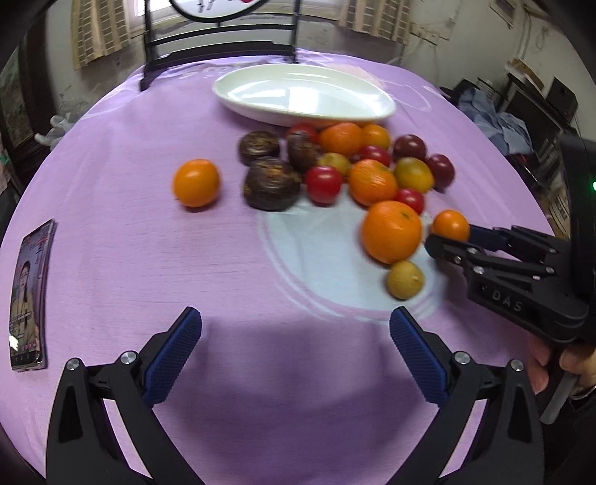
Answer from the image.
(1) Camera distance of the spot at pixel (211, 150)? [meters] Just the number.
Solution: 0.210
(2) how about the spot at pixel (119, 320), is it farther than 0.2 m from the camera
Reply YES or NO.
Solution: NO
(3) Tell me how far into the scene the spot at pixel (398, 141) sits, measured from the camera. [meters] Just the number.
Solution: 0.217
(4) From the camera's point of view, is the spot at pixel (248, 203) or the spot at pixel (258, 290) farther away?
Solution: spot at pixel (248, 203)
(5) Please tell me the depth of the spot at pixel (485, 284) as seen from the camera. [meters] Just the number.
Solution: 0.090
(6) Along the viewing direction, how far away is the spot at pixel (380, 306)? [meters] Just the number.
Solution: 0.141
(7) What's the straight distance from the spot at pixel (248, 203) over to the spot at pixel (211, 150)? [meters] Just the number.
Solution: 0.086
